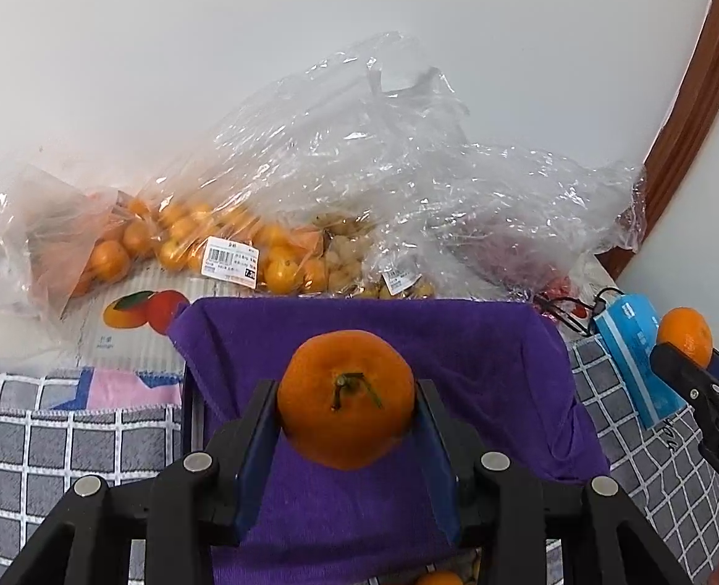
At what distance from the camera does the purple cloth at pixel 475,358 appear?
(1) 568mm
(2) 201mm
(3) 338mm
=> 3
What depth would a depth sensor at the camera report for the green stem at pixel 343,381?
(1) 96mm
(2) 174mm
=> 1
How far away from the viewer does the spot at pixel 111,461 sit?
(1) 775mm
(2) 106mm
(3) 400mm
(4) 206mm
=> 4
What depth does the camera see the grey checked cloth at pixel 43,451 at?
(1) 90mm
(2) 189mm
=> 2
